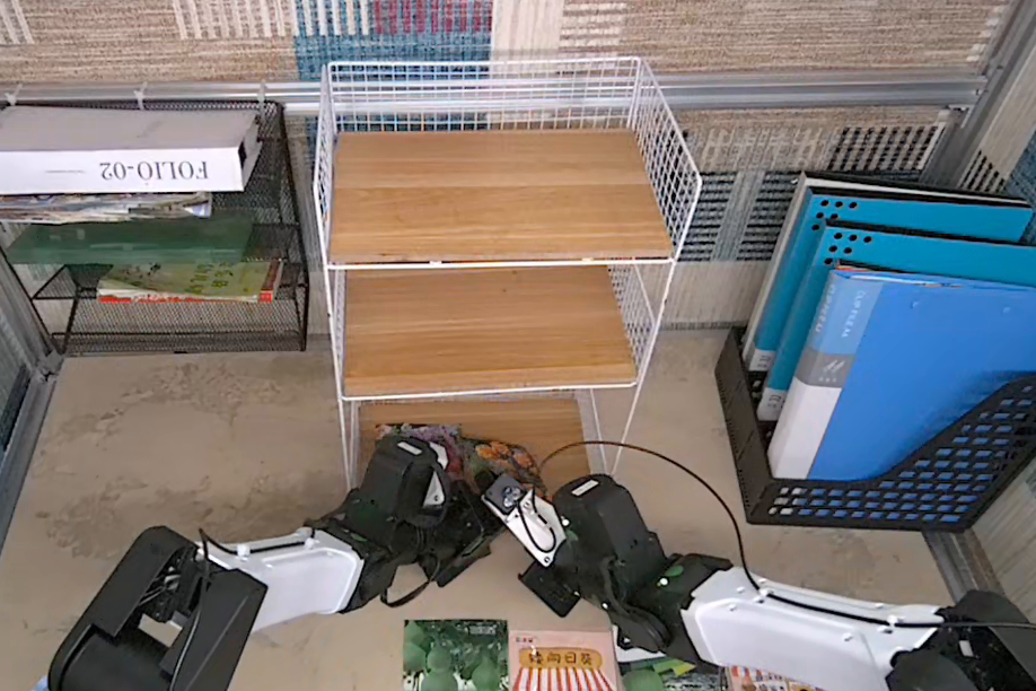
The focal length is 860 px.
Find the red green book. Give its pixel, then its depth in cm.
(229, 280), 102.8 cm
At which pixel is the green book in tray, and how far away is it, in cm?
(221, 239), 103.3 cm
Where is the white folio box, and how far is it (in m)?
(23, 148), 0.808 m
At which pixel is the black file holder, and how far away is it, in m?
(949, 475), 0.940 m
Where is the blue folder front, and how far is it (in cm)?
(893, 366), 88.9 cm
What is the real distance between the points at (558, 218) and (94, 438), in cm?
69.9
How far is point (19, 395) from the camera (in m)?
1.227
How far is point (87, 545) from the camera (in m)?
1.022
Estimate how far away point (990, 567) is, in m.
1.012
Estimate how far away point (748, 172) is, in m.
1.073
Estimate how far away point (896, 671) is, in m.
0.480
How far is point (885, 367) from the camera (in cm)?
89.6
